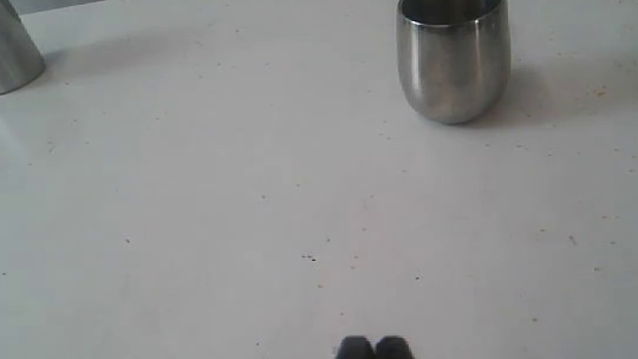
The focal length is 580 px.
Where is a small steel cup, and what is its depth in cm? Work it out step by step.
Position in the image: (457, 2)
Opposite edges: (398, 50), (509, 50)
Apparent span = 509 - 398 = 111 px
Physical span ≈ 7.1 cm
Distance = focal length · physical span / apparent span = 580 · 7.1 / 111 = 37.1 cm
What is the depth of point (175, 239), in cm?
35.2
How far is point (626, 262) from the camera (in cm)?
28.8
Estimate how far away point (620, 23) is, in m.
0.475
